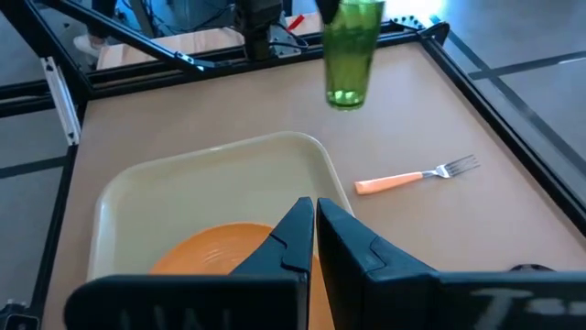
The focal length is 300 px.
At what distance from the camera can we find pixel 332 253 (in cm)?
7.8

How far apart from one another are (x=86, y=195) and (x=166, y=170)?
0.143 meters

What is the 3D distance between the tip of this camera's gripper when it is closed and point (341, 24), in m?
0.355

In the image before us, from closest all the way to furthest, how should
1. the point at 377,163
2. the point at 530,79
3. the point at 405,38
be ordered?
the point at 377,163 < the point at 405,38 < the point at 530,79

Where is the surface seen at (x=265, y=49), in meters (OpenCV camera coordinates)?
(-0.059, -0.255, 0.653)

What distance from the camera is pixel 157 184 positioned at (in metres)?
0.492

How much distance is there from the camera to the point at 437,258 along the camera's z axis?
1.345ft

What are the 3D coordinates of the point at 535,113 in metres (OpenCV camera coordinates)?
(1.656, -0.359, 2.003)

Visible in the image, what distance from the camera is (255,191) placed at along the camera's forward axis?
0.484 metres

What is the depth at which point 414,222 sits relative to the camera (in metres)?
0.443

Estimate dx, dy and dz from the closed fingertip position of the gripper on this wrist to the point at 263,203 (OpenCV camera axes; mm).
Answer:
(-57, 40, 359)

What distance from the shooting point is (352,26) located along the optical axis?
39.2cm

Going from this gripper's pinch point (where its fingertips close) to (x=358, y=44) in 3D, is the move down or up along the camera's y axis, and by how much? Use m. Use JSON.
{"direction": "up", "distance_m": 0.187}

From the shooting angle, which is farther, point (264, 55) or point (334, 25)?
point (264, 55)

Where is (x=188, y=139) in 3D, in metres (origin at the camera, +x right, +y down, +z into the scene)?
(-0.201, -0.050, 0.569)

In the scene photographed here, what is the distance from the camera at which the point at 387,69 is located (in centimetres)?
66.7

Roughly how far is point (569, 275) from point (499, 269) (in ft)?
1.508

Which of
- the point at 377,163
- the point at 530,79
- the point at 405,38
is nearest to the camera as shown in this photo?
the point at 377,163

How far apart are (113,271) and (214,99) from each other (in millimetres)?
372

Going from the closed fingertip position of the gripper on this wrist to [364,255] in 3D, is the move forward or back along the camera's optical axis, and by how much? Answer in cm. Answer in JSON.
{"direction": "back", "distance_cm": 4.5}

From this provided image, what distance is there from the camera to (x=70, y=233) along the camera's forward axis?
458 mm

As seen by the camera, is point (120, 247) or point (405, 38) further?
point (405, 38)

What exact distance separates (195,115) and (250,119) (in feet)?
0.380

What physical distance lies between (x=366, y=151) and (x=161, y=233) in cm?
36.6

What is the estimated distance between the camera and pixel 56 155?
566 millimetres

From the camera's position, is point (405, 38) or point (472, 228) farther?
point (405, 38)

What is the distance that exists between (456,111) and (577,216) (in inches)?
10.07
